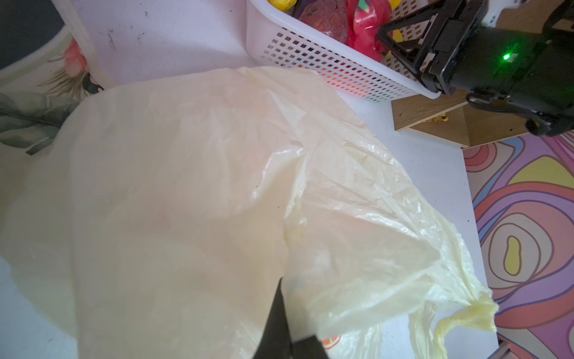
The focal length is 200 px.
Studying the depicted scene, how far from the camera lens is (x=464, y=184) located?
0.563 meters

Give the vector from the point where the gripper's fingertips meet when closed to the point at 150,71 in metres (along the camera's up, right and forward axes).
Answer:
(0.159, -0.153, 0.128)

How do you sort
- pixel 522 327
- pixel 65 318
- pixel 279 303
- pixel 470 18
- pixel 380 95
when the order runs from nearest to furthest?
pixel 279 303
pixel 65 318
pixel 470 18
pixel 380 95
pixel 522 327

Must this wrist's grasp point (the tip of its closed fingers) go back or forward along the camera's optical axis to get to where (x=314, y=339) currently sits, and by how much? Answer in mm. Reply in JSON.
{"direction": "back", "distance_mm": 33}

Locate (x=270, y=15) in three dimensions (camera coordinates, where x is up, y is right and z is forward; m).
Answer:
(0.139, -0.017, 0.185)

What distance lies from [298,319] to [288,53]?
255 millimetres

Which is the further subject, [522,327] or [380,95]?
[522,327]

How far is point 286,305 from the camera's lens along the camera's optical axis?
74 mm

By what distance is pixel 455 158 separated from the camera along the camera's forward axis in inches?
22.20

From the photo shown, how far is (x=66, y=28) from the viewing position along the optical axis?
0.419ft

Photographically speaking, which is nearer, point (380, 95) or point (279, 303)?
point (279, 303)

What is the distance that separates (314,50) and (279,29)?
1.83 inches

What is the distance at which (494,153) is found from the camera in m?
0.580

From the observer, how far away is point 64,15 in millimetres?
123

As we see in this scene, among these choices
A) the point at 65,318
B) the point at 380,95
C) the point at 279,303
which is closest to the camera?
the point at 279,303

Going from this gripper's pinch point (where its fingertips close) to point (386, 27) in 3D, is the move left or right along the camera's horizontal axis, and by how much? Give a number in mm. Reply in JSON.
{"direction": "right", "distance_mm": 130}

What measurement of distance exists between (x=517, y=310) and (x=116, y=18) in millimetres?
967

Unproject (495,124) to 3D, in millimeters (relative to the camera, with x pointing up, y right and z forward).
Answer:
(127, 545, 529)

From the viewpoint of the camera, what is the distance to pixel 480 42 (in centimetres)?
20.6

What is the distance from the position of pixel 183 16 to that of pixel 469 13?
31.6 cm

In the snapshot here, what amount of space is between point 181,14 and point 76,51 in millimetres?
152

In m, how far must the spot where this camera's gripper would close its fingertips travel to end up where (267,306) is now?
0.103

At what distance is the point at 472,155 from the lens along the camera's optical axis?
2.046 ft

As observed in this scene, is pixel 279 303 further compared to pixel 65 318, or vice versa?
pixel 65 318

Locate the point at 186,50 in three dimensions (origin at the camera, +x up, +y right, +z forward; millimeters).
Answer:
(144, -126, 245)

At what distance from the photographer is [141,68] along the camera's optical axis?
219 mm

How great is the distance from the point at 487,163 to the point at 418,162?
31.7cm
